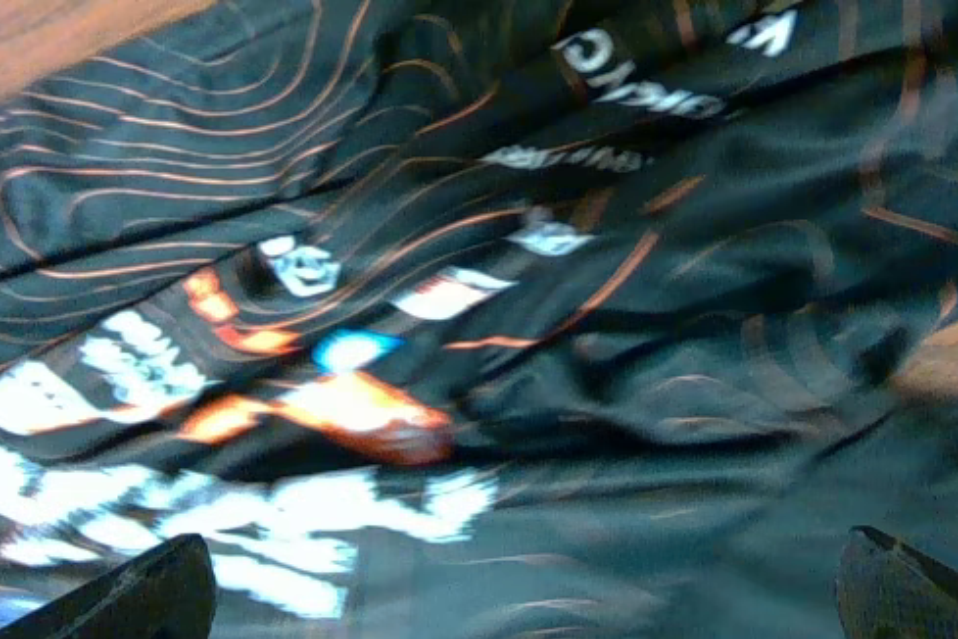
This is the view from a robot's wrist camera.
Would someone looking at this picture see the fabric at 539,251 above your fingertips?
Yes.
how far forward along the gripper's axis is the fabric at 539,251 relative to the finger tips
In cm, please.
Still 14.1cm.
